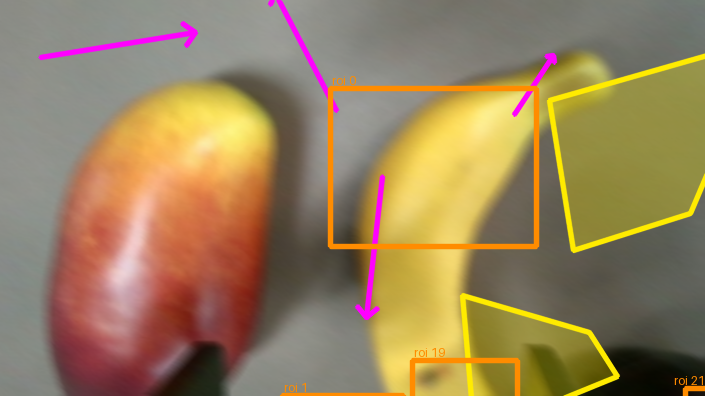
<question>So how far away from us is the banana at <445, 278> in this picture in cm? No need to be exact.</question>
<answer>16</answer>
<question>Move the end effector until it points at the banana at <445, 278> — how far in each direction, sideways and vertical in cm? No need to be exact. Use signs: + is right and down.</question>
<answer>(2, -3)</answer>
